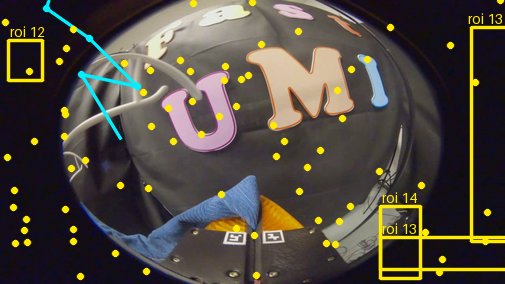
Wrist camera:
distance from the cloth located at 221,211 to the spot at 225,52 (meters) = 0.480
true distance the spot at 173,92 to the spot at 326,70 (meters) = 0.556
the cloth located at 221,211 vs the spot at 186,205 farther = spot at 186,205
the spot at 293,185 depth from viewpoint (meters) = 0.454
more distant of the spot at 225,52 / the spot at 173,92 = spot at 173,92
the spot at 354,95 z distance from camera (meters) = 0.330
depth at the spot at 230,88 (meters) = 0.351
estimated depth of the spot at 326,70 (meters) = 0.305
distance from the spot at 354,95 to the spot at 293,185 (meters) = 0.475
